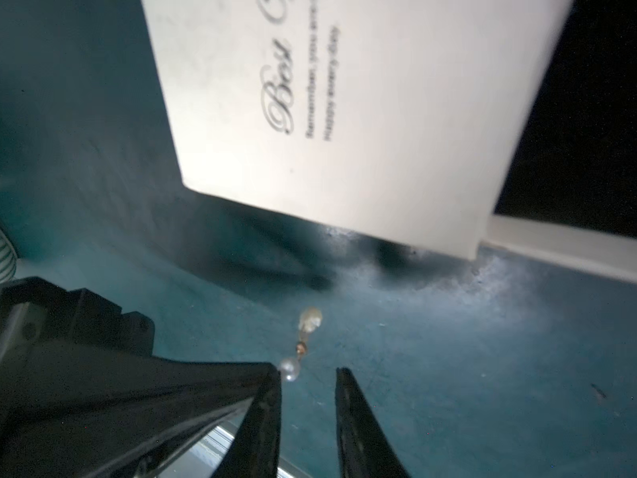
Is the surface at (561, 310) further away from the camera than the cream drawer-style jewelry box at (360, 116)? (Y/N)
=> Y
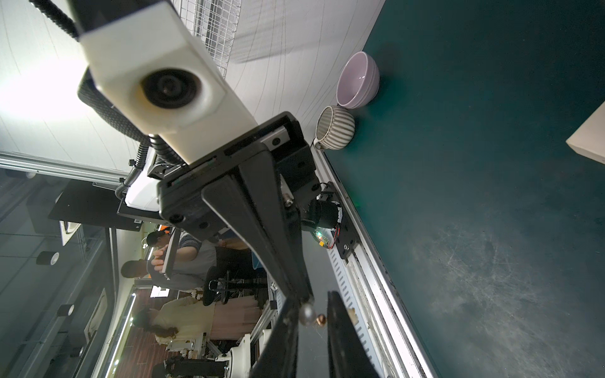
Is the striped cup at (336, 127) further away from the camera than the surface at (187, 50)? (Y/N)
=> Y
